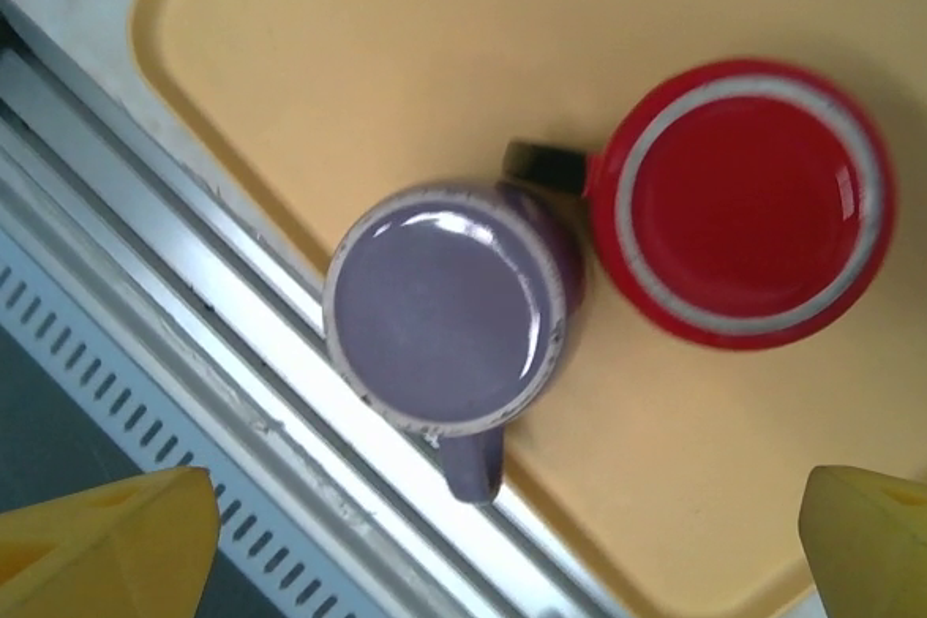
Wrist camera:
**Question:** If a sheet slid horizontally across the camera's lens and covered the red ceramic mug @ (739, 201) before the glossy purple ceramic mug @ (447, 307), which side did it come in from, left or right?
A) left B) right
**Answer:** B

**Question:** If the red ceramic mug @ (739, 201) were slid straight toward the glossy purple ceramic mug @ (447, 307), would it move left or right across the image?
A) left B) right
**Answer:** A

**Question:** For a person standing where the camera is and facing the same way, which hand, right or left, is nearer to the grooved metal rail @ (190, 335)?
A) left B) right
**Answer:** A

